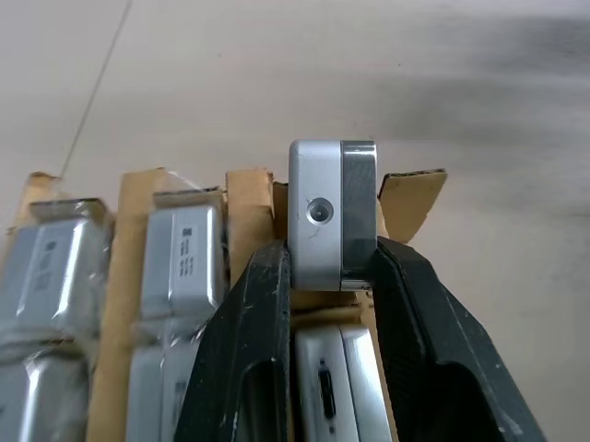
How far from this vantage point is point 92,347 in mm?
112

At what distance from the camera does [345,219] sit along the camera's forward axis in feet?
0.306

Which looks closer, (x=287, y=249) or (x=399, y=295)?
(x=399, y=295)

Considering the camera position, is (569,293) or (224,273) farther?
(569,293)

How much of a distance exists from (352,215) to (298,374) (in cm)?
5.0

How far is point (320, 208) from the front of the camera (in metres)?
0.095

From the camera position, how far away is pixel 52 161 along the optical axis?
19.6 cm

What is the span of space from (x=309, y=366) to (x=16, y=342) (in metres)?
0.085

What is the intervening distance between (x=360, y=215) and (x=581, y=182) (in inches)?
6.82

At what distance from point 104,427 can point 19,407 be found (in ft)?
0.071

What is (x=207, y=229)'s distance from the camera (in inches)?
4.75

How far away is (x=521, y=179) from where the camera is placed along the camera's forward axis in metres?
0.195

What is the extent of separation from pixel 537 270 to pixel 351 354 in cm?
11.8

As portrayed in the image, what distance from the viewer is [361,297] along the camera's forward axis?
11.5cm

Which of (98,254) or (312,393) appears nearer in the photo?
(312,393)

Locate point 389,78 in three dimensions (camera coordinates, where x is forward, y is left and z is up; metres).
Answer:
(0.235, -0.062, 0.094)

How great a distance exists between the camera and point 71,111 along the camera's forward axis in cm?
21.5

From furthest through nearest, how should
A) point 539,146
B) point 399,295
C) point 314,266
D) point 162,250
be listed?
point 539,146, point 162,250, point 314,266, point 399,295

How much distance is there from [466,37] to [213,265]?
25.5cm

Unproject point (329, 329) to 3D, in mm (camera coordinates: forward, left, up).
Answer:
(111, -11, -33)

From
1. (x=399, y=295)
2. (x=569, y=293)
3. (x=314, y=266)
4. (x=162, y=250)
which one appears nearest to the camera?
(x=399, y=295)

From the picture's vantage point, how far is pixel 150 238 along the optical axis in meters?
0.122

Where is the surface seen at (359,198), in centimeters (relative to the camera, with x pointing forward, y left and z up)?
(9.4, -1.7, 0.6)
